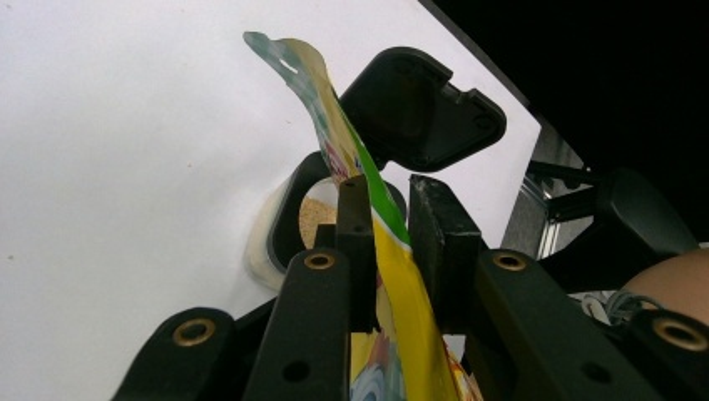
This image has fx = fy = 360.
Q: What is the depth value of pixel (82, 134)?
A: Depth: 22.8 centimetres.
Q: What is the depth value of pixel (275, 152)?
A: Depth: 28.6 centimetres.
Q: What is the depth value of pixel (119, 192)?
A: Depth: 23.0 centimetres.
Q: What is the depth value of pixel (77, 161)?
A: Depth: 22.4 centimetres.
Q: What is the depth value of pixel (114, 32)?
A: Depth: 25.2 centimetres.
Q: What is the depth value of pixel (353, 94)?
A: Depth: 18.1 centimetres.
